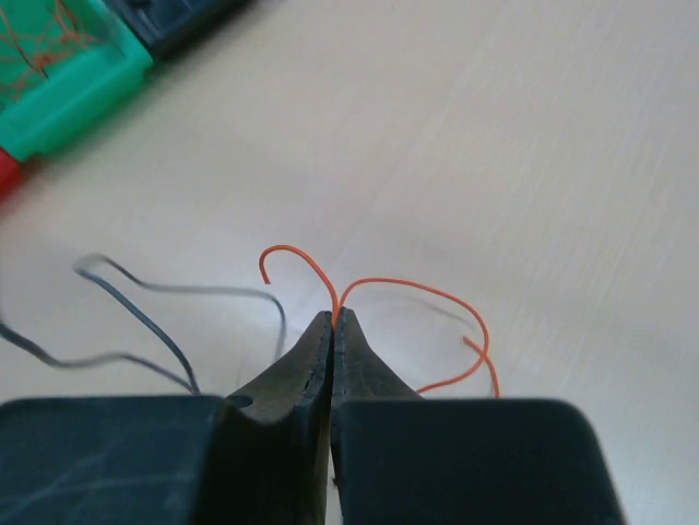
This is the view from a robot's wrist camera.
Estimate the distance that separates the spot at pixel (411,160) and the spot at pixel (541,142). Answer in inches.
3.2in.
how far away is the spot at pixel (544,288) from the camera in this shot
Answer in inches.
9.0in.
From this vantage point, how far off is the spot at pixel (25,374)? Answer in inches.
10.1in.
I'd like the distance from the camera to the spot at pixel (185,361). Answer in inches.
9.6in.
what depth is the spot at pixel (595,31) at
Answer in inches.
11.7in.
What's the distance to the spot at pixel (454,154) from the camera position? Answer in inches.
10.8in.
